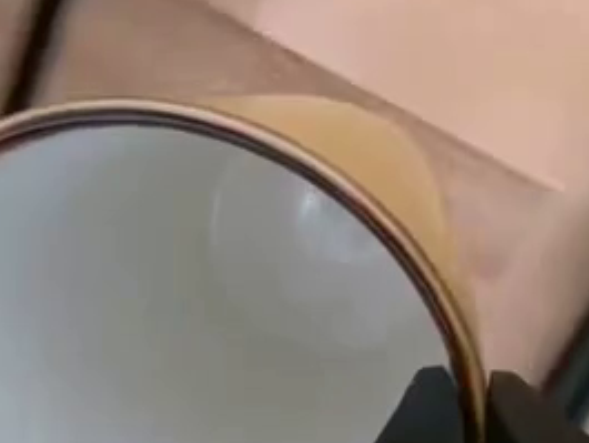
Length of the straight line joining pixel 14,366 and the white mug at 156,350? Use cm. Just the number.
2.7

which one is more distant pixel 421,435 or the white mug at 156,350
white mug at 156,350

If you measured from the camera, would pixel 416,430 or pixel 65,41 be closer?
pixel 416,430

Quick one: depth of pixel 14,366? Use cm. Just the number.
13.8

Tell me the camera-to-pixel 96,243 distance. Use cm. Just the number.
14.3

